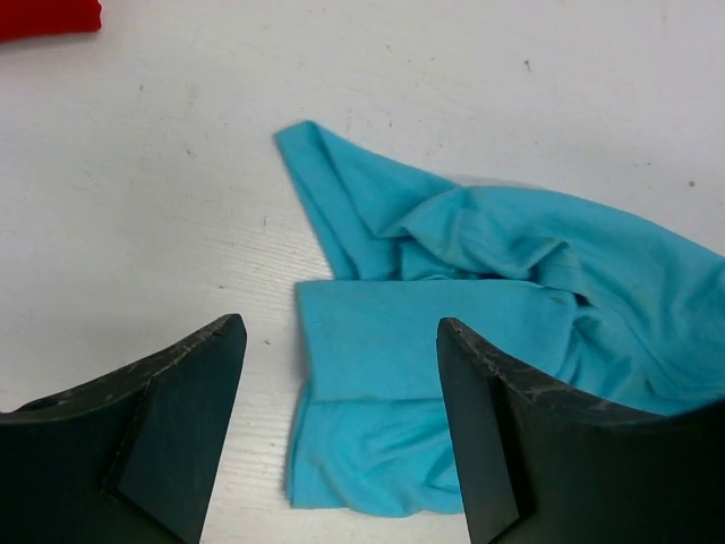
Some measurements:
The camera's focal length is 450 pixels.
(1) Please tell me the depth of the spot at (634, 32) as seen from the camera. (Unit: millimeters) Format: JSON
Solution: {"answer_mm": 409}
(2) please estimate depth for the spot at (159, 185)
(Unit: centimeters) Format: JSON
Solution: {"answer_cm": 28}
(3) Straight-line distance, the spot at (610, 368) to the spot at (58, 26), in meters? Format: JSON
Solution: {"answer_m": 0.46}
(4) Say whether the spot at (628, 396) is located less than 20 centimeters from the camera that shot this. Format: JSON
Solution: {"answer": false}
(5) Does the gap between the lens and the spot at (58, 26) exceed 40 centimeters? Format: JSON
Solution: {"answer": false}
